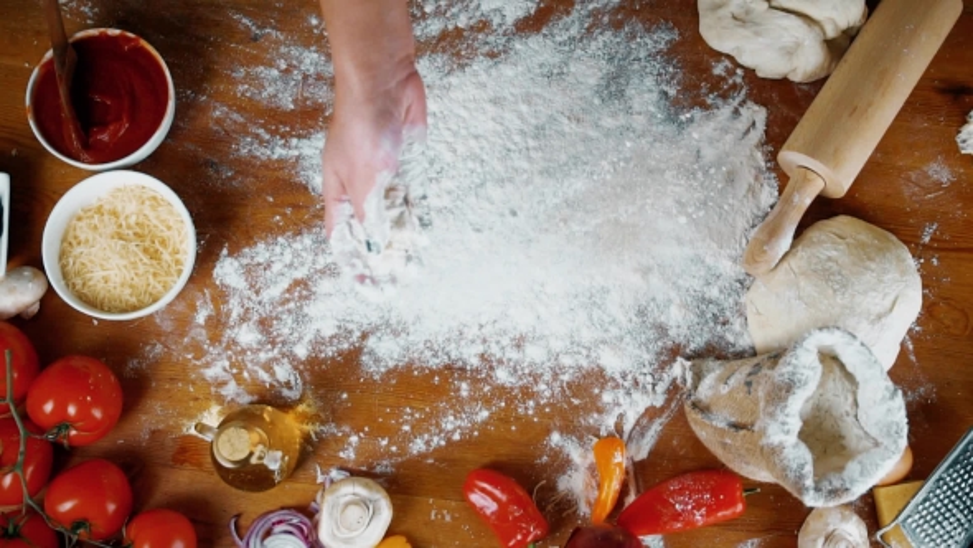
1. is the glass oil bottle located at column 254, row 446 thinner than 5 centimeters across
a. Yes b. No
b
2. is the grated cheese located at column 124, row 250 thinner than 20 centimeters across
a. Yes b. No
a
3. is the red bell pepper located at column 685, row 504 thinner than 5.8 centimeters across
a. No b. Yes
b
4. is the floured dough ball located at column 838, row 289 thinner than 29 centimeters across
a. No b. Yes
b
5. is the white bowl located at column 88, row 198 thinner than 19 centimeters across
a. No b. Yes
b
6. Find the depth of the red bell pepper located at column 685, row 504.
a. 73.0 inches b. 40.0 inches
b
